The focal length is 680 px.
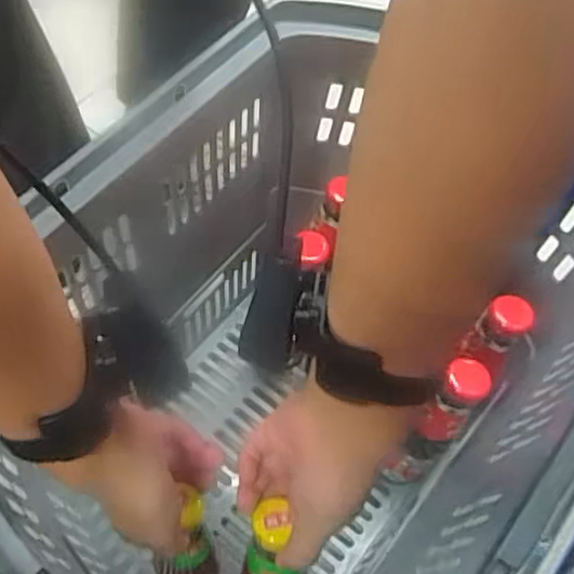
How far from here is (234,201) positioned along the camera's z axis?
65.3cm

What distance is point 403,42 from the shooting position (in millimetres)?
267

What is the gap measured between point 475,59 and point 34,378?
0.211 m

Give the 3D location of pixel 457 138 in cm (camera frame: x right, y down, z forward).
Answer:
(5.9, -5.3, 25.7)

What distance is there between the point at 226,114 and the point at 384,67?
0.915ft

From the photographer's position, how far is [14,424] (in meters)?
0.301

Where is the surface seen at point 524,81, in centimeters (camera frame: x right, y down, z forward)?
(7.3, -6.4, 22.7)

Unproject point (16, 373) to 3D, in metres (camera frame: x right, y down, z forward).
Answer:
(-0.115, 0.037, 0.273)

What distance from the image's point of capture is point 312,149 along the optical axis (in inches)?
25.61

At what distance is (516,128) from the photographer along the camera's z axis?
0.235 m

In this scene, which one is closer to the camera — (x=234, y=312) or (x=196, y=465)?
(x=196, y=465)

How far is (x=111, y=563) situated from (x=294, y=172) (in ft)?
1.356

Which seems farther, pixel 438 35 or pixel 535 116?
pixel 438 35

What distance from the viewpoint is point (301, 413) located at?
39.7 centimetres

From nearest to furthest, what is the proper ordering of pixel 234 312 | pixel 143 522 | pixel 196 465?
pixel 143 522 < pixel 196 465 < pixel 234 312

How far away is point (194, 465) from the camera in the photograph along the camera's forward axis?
0.458m

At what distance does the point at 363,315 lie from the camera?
323mm

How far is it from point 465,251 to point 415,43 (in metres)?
0.080

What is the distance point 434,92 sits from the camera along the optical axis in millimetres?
259

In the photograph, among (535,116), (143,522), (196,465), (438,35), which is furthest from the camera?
(196,465)

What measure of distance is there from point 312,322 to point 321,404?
53 millimetres

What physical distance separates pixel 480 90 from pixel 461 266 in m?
0.069
